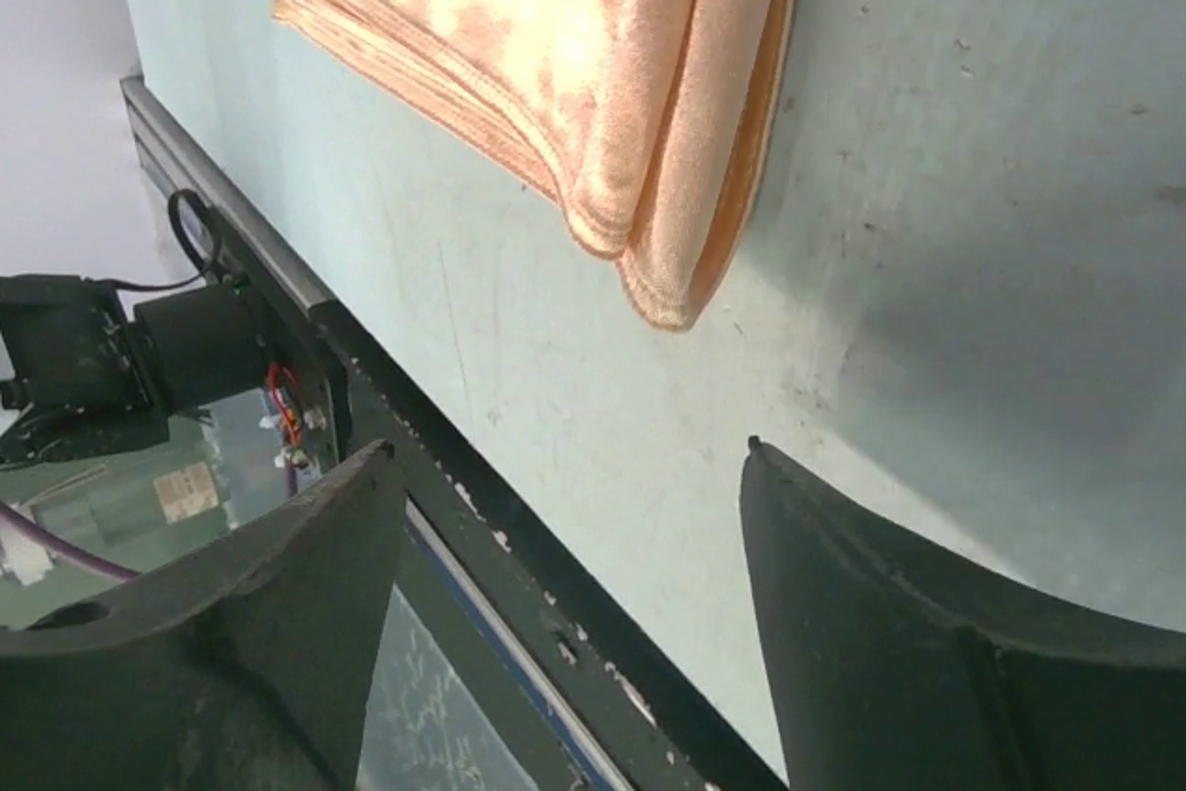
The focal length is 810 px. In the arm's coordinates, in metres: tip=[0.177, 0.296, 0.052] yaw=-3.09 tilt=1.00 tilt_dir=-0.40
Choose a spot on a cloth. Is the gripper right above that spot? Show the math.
Cloth: pixel (575, 36)
Where the gripper would land: (741, 384)
Error right in the image ≈ -0.057 m
Error up in the image ≈ 0.064 m
Image right, in the arm's axes = (cos(yaw), sin(yaw)) = (cos(-3.09), sin(-3.09)) = (-0.999, -0.052)
Image up, in the arm's axes = (-sin(yaw), cos(yaw)) = (0.052, -0.999)
Move = error right × image right + error up × image up = -0.057 × (-0.999, -0.052) + 0.064 × (0.052, -0.999) = (0.060, -0.061) m
Goal = tip + move = (0.177, 0.296) + (0.060, -0.061) = (0.237, 0.235) m
Distance to move = √(0.060² + (-0.061)²) = 0.086 m
Lined up (within 0.02 m)? 0.086 ≥ 0.02, so no
